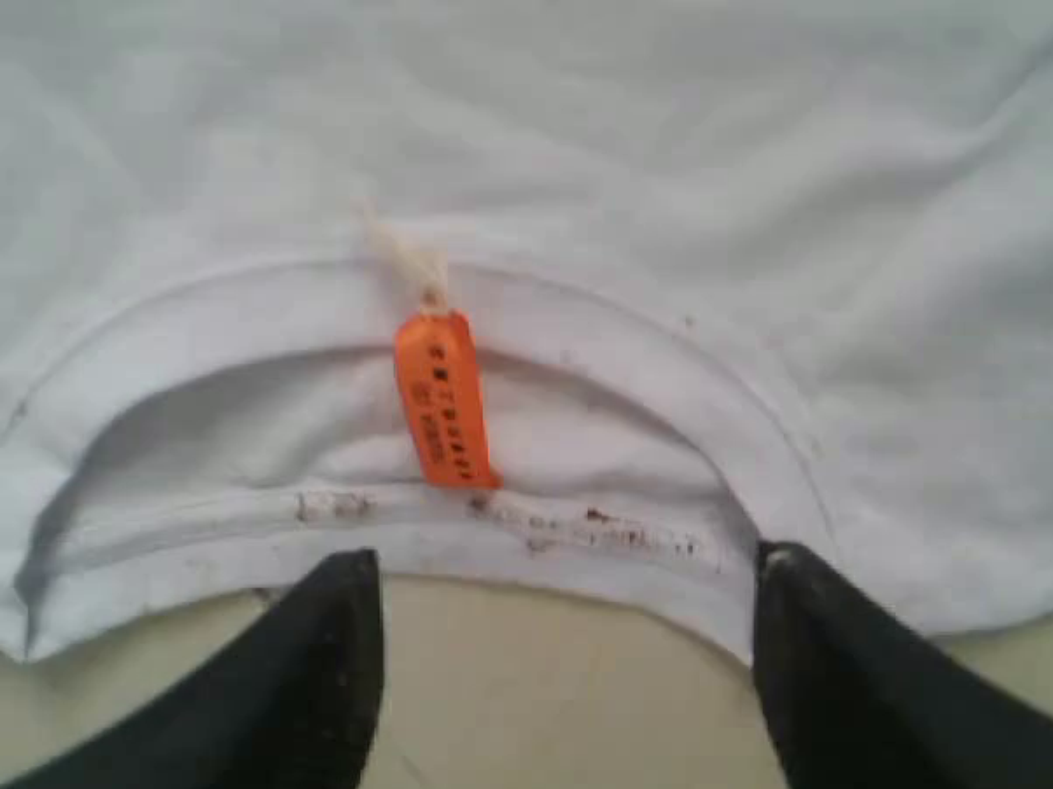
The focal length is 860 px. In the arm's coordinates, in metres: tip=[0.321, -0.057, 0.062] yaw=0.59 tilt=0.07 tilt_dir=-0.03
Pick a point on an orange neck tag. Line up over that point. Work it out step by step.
Orange neck tag: at (448, 401)
Where the gripper would land: (544, 384)
Offset right in the image ≈ -0.020 m
Offset up in the image ≈ 0.004 m
Image right, in the arm's axes = (cos(yaw), sin(yaw)) = (cos(0.59), sin(0.59)) = (0.831, 0.556)
Image up, in the arm's axes = (-sin(yaw), cos(yaw)) = (-0.556, 0.831)
Move = offset right × image right + offset up × image up = -0.020 × (0.831, 0.556) + 0.004 × (-0.556, 0.831) = (-0.019, -0.008) m
Target = tip + move = (0.321, -0.057) + (-0.019, -0.008) = (0.302, -0.065) m
Distance to move = √((-0.019)² + (-0.008)²) = 0.021 m
Lined up before moving (within 0.02 m)? 0.021 ≥ 0.02, so no
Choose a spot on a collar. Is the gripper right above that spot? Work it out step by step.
Collar: at (525, 523)
Where the gripper would land: (544, 384)
Offset right in the image ≈ -0.005 m
Offset up in the image ≈ -0.034 m
Image right, in the arm's axes = (cos(yaw), sin(yaw)) = (cos(0.59), sin(0.59)) = (0.831, 0.556)
Image up, in the arm's axes = (-sin(yaw), cos(yaw)) = (-0.556, 0.831)
Move = offset right × image right + offset up × image up = -0.005 × (0.831, 0.556) + (-0.034) × (-0.556, 0.831) = (0.015, -0.031) m
Target = tip + move = (0.321, -0.057) + (0.015, -0.031) = (0.336, -0.088) m
Distance to move = √(0.015² + (-0.031)²) = 0.034 m
Lined up (within 0.02 m)? 0.034 ≥ 0.02, so no
